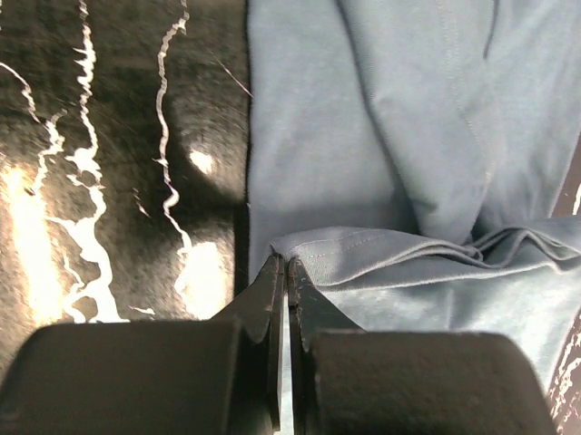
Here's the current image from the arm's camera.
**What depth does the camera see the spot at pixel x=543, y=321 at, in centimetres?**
Its depth is about 22.4 centimetres.

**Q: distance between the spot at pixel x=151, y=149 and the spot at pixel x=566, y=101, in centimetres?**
The distance is about 26.1 centimetres.

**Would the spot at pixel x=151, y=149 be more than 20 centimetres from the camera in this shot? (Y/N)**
N.

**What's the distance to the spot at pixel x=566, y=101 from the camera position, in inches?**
The camera is 9.2 inches from the spot at pixel x=566, y=101.

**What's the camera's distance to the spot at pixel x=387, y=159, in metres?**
Roughly 0.188 metres from the viewpoint.

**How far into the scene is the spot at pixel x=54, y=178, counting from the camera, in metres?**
Maybe 0.134 metres.

